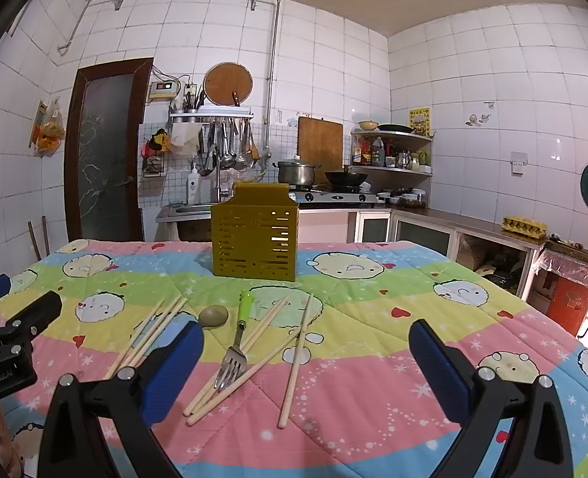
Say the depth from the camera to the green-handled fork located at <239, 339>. 257 mm
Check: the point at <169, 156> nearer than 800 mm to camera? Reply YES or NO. NO
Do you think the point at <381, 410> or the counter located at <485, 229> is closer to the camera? the point at <381, 410>
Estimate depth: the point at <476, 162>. 1509 mm
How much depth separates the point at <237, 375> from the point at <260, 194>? 277 mm
